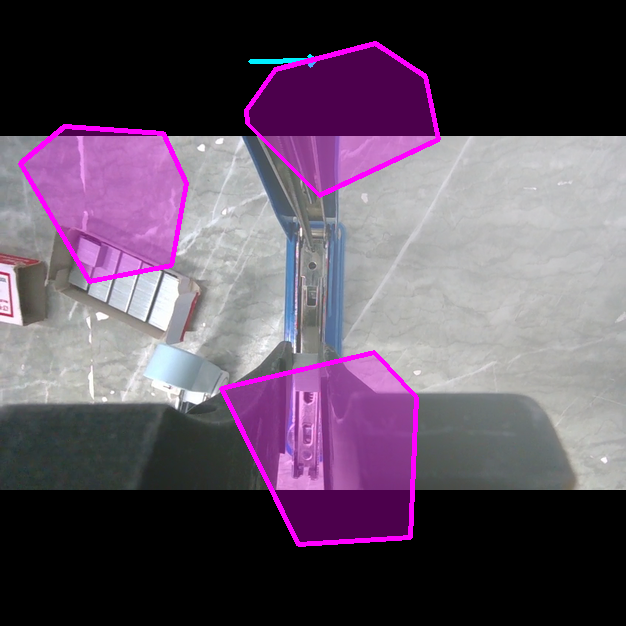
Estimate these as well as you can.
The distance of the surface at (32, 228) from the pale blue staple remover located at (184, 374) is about 151 mm.
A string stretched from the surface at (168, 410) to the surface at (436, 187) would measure 177 mm.
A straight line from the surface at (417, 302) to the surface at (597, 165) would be 113 mm long.
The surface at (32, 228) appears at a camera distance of 193 mm.
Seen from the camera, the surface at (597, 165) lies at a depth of 164 mm.
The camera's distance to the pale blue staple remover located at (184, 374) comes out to 136 mm.
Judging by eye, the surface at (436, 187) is 172 mm from the camera.
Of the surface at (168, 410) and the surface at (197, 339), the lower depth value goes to the surface at (168, 410).
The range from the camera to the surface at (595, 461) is 204 mm.
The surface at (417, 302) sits 187 mm from the camera.
